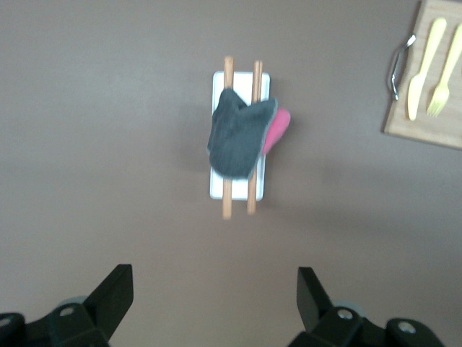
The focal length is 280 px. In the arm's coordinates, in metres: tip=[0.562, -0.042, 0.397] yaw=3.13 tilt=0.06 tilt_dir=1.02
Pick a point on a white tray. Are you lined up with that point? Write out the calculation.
White tray: pixel (242, 79)
Where the gripper would land: (232, 190)
Gap right in the picture ≈ 0.020 m
Gap up in the picture ≈ 0.191 m
Picture right, in the arm's axes = (cos(yaw), sin(yaw)) = (cos(3.13), sin(3.13)) = (-1.000, 0.012)
Picture up, in the arm's axes = (-sin(yaw), cos(yaw)) = (-0.012, -1.000)
Move = gap right × picture right + gap up × picture up = 0.020 × (-1.000, 0.012) + 0.191 × (-0.012, -1.000) = (-0.022, -0.191) m
Target = tip + move = (0.562, -0.042) + (-0.022, -0.191) = (0.540, -0.233) m
Distance to move = √((-0.022)² + (-0.191)²) = 0.192 m
Lined up (within 0.02 m)? 0.192 ≥ 0.02, so no
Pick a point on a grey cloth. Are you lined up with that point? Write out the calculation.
Grey cloth: pixel (240, 124)
Where the gripper would land: (232, 190)
Gap right in the picture ≈ 0.014 m
Gap up in the picture ≈ 0.102 m
Picture right, in the arm's axes = (cos(yaw), sin(yaw)) = (cos(3.13), sin(3.13)) = (-1.000, 0.012)
Picture up, in the arm's axes = (-sin(yaw), cos(yaw)) = (-0.012, -1.000)
Move = gap right × picture right + gap up × picture up = 0.014 × (-1.000, 0.012) + 0.102 × (-0.012, -1.000) = (-0.015, -0.102) m
Target = tip + move = (0.562, -0.042) + (-0.015, -0.102) = (0.547, -0.144) m
Distance to move = √((-0.015)² + (-0.102)²) = 0.103 m
Lined up (within 0.02 m)? 0.103 ≥ 0.02, so no
